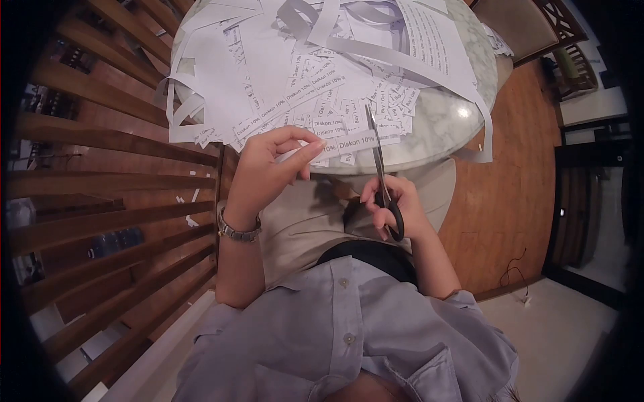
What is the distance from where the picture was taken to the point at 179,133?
26.2 cm

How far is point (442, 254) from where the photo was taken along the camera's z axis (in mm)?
246

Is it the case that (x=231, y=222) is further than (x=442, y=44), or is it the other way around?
(x=442, y=44)

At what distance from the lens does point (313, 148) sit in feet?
0.640

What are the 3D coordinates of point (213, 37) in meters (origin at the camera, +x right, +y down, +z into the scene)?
(-0.191, -0.280, 0.234)

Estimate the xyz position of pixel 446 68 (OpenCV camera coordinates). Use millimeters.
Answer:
(186, -198, 225)

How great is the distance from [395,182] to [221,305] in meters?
0.275

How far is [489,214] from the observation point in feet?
3.247

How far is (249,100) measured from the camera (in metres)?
0.244

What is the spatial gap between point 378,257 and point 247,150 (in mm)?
255

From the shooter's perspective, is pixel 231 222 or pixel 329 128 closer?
pixel 231 222

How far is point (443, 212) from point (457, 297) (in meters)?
0.186

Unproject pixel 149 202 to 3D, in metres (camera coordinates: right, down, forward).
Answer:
(-1.178, 0.023, 1.032)

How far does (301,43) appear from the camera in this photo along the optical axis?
9.28 inches

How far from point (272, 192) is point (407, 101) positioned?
217 millimetres

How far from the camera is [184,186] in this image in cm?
106.3

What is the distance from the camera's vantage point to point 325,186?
1.354 ft

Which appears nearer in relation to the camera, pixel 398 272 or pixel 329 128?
pixel 329 128

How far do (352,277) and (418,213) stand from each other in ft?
0.374

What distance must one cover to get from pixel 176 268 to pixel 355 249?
0.677 meters

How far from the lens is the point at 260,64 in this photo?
0.782 ft

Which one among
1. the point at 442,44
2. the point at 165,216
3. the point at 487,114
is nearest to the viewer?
the point at 442,44

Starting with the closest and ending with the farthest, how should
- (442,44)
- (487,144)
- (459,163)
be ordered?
(442,44)
(487,144)
(459,163)
